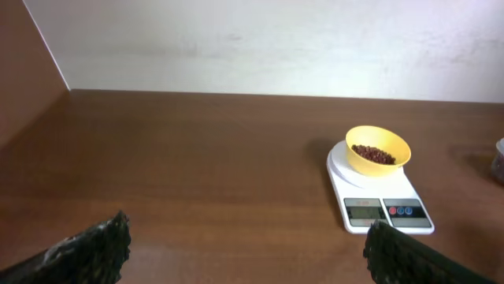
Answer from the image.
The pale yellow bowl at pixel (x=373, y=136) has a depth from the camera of 543 mm.
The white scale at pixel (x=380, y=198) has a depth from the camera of 470 mm.
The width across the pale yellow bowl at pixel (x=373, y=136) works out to 124 mm.
